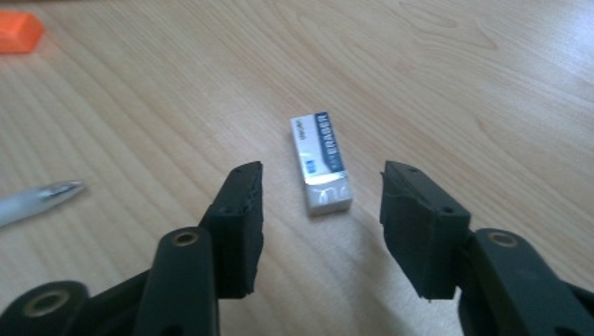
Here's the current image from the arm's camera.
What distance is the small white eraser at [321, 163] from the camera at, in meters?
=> 0.126 meters.
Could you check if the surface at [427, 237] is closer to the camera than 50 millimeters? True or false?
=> False.
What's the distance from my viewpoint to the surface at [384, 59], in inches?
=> 6.5 inches.
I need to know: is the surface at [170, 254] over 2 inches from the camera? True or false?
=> True.
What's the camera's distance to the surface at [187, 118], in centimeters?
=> 15.3 centimeters.
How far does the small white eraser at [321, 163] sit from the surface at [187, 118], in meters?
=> 0.075 meters.
